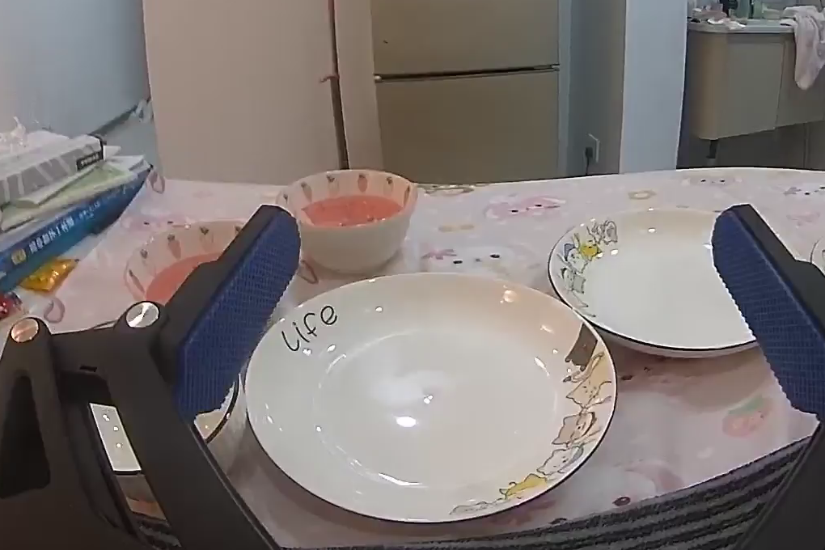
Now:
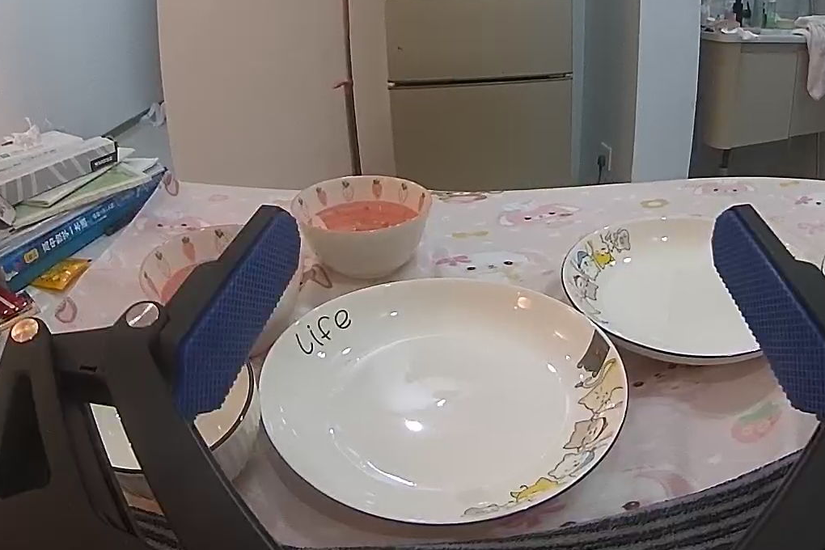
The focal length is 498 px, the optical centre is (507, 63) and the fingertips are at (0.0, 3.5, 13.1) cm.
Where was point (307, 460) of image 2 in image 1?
[294, 458]
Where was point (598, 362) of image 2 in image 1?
[586, 356]
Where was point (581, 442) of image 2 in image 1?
[570, 437]
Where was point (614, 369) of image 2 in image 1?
[602, 363]
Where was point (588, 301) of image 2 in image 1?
[575, 294]
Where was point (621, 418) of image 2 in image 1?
[610, 413]
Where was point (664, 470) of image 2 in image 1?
[654, 465]
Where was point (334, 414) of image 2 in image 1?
[321, 411]
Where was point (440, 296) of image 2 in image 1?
[426, 290]
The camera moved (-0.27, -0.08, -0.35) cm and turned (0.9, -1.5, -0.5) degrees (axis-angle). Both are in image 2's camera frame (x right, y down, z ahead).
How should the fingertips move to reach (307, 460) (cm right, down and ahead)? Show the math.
Same point in image 1: (294, 458)
Lens distortion: too large to triangulate
Estimated depth ≈ 18.0 cm
Right of the camera ≈ -10.3 cm
Down from the camera ≈ 20.5 cm
From the fingertips = (right, down, depth) - fingertips = (-10.3, 20.5, 18.0) - (0.0, 3.5, 13.1) = (-10.3, 17.0, 4.9) cm
Is that point where the fingertips would close? no
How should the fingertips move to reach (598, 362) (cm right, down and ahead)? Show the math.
Same point in image 1: (586, 356)
Lens distortion: too large to triangulate
Estimated depth ≈ 25.2 cm
Right of the camera ≈ 5.4 cm
Down from the camera ≈ 17.6 cm
From the fingertips = (right, down, depth) - fingertips = (5.4, 17.6, 25.2) - (0.0, 3.5, 13.1) = (5.4, 14.1, 12.1) cm
Is that point where the fingertips would close? no
